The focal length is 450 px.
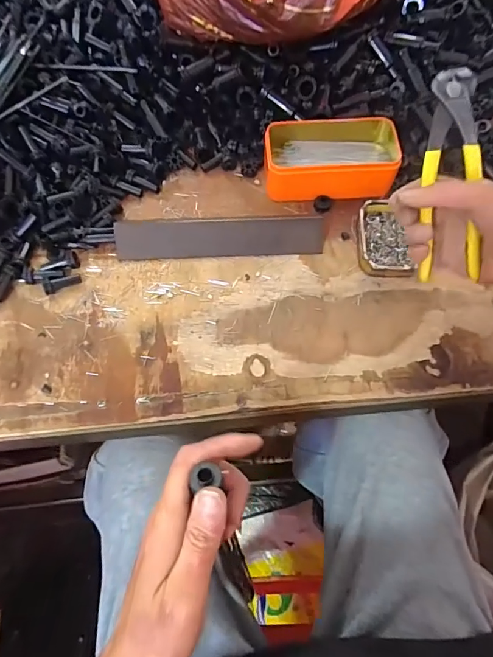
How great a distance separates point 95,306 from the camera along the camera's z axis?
0.455m

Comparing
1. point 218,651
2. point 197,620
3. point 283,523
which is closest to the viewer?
point 197,620

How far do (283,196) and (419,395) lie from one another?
0.260 metres

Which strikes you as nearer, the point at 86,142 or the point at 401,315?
the point at 401,315

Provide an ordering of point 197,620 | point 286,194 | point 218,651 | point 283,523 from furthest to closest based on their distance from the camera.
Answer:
1. point 283,523
2. point 286,194
3. point 218,651
4. point 197,620

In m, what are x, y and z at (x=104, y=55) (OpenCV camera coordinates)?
(-0.175, -0.336, 0.548)

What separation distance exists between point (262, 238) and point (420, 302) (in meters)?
0.178

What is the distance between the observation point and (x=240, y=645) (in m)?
0.428

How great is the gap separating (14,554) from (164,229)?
919 millimetres

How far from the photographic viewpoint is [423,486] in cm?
43.2

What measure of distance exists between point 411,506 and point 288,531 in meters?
0.648

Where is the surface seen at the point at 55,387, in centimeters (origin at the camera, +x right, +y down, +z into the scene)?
(-17.8, 5.5, 41.7)

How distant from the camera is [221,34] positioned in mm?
512

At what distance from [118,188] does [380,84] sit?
33.0 centimetres

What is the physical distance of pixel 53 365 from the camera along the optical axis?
1.401ft

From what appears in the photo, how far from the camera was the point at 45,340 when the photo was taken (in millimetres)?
439

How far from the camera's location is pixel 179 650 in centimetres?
23.7

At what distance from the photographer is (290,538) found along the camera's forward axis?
100.4 cm

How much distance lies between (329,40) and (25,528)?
112.0 centimetres

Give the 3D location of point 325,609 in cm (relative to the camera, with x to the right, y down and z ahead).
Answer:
(8.1, 28.7, 45.6)

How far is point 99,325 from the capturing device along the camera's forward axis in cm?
44.5

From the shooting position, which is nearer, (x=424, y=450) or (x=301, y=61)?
(x=424, y=450)

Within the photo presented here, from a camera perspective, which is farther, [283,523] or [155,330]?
[283,523]
